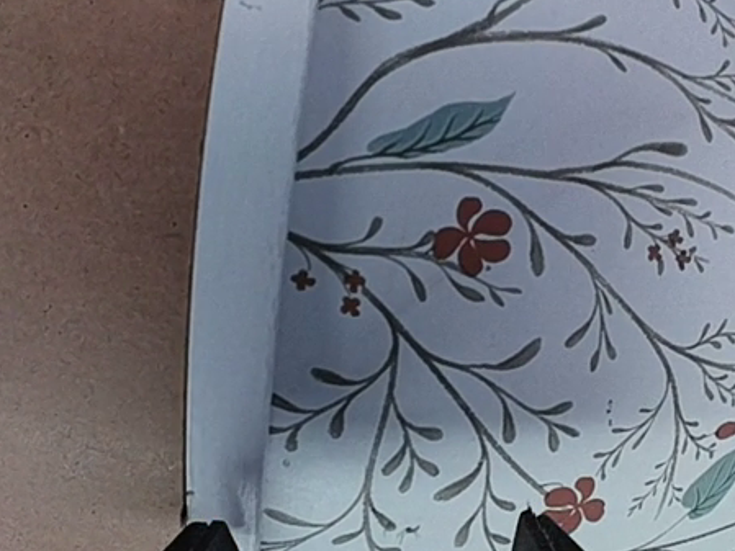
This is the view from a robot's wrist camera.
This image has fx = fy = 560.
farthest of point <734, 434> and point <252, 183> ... Point <734, 434>
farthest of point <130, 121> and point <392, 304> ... Point <392, 304>
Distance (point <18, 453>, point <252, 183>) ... 8 centimeters
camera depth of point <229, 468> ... 10 centimeters
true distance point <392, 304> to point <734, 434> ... 11 centimeters
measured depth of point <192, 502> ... 10 centimeters
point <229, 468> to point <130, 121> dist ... 7 centimeters
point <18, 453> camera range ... 10 centimeters
